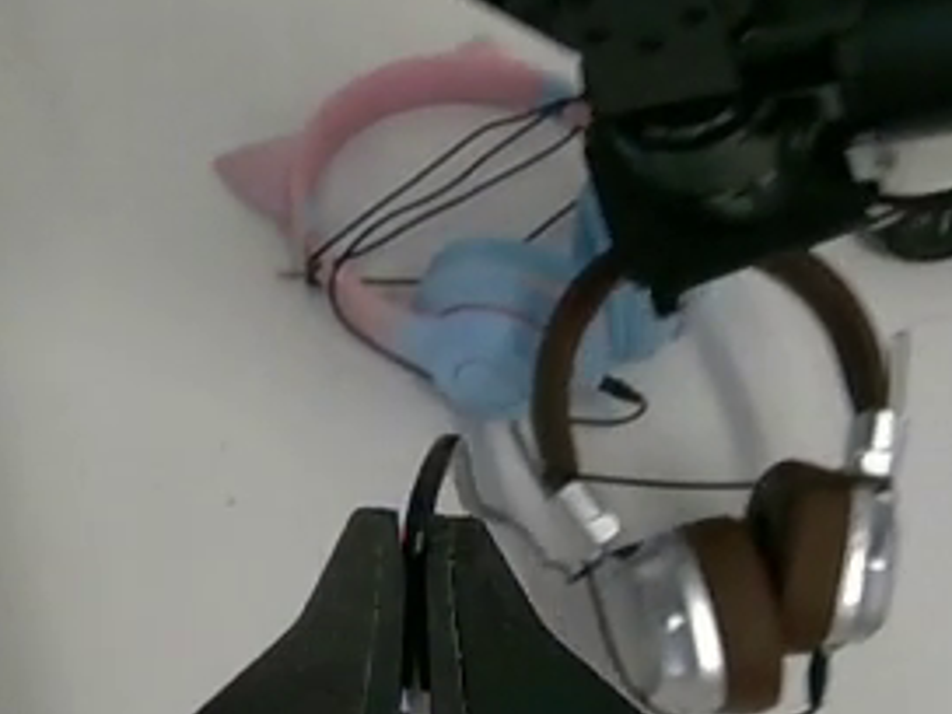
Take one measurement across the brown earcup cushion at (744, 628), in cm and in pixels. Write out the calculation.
Real size: about 7.1 cm
Opposite edges: (718, 520), (764, 710)
Size in pixels = sqrt((764 - 718)^2 + (710 - 520)^2) = 195 px
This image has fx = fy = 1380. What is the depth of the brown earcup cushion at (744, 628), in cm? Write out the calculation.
Depth = focal length * real size / size in pixels = 1380 * 7.1 / 195 = 50.2 cm
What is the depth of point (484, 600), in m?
0.11
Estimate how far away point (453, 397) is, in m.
0.60
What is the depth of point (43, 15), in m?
0.70
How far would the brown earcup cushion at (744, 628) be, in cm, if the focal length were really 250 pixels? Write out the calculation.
Depth = focal length * real size / size in pixels = 250 * 7.1 / 195 = 9.1 cm
